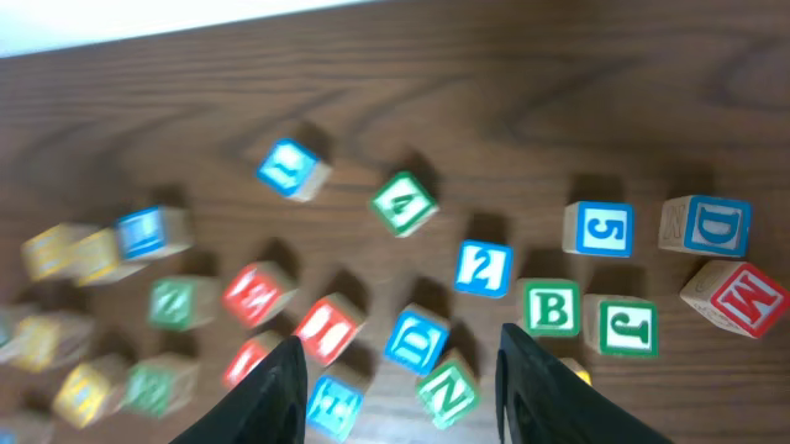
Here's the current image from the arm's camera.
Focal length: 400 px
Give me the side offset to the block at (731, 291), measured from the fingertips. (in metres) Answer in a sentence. The left/right gap between the gripper fingers and the block at (731, 291) measures 0.182 m right.
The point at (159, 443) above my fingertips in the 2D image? No.
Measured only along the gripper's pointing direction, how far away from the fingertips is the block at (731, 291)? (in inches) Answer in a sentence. In the gripper's forward direction, the gap from the tips to the block at (731, 291) measures 4.2 in.
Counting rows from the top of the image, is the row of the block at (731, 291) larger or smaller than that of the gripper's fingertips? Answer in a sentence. The row number is smaller for the block at (731, 291).
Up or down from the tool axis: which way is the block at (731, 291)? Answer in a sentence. In the gripper's frame, pointing straight at the block at (731, 291) requires the gripper to move down.
